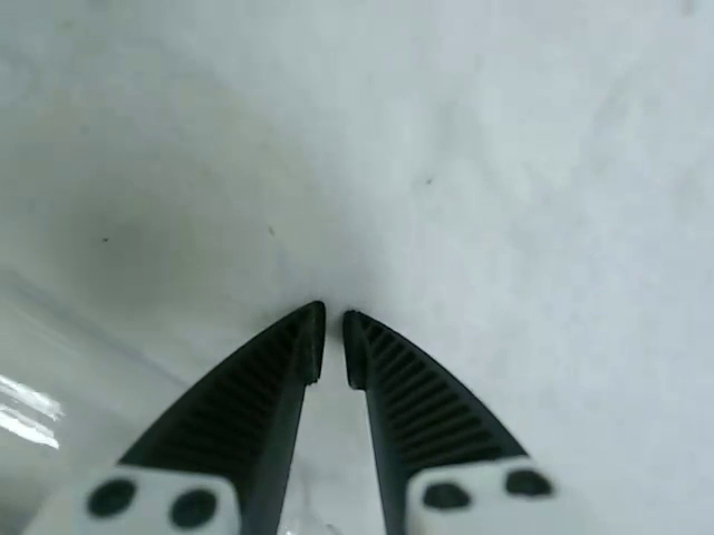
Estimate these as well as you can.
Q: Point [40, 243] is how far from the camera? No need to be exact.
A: About 14 centimetres.
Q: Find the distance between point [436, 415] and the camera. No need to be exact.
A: About 10 centimetres.
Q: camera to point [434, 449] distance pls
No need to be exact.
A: About 9 centimetres.
